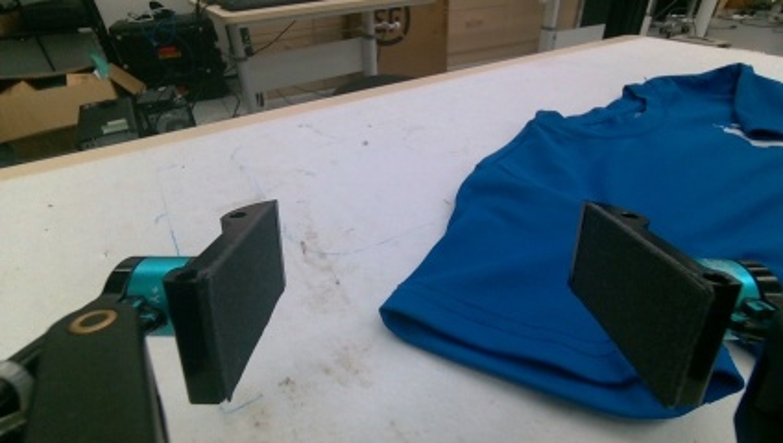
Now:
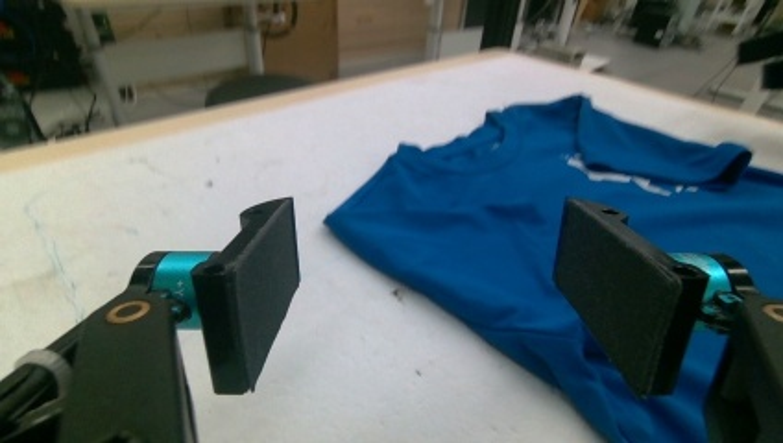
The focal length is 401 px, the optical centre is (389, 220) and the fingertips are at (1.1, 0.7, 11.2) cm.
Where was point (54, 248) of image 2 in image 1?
[256, 183]
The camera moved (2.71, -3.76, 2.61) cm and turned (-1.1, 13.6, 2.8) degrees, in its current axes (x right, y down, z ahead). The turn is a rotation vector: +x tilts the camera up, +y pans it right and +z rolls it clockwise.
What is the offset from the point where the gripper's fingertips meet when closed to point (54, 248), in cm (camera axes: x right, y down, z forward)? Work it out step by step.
In image 1: (256, 183)
Lens distortion: small
Without the rotation = (256, 183) rotated by (1.1, -13.6, -2.8) degrees = (136, 180)
Shift in x = 136 - 54 = 82 px
Pixels from centre = 136 - 389 = -253 px
Depth = (focal length · move right - pixels from centre · move ahead) / shift = (401 · 2.71 - (-253) · 2.61) / 82 = (1086.71 - (-660.33)) / 82 = 1747.04 / 82 = 21.3 cm
Right of the camera ≈ -18.0 cm
Down from the camera ≈ 1.5 cm
Offset = (right, down, depth) - fingertips = (-18.0, 1.5, 21.3) - (1.1, 0.7, 11.2) = (-19.1, 0.8, 10.1) cm
Between the fingers? no
